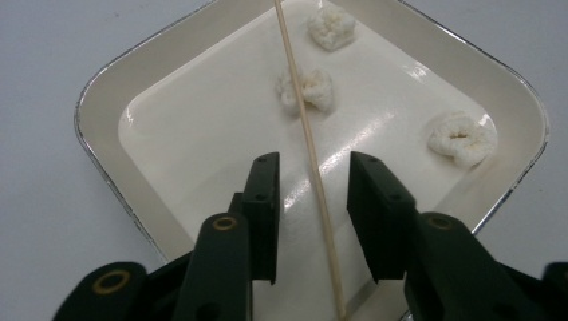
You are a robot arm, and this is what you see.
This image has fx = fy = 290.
How far back from the lens is the tray located at (101,87)? -> 12.6 cm
At what distance from the camera does the surface at (263,80) appear? -> 14.3 cm
How far does the camera sit from the surface at (482,165)? -> 12.1 cm
What depth does the camera see the surface at (16,226) at? -> 11.9 cm
For my depth test, please say which of the surface at (419,169) and the surface at (369,60) is the farther object. -> The surface at (369,60)
Depth to the surface at (521,95), please. -> 11.9 cm
the depth at the surface at (444,54)? -> 13.5 cm
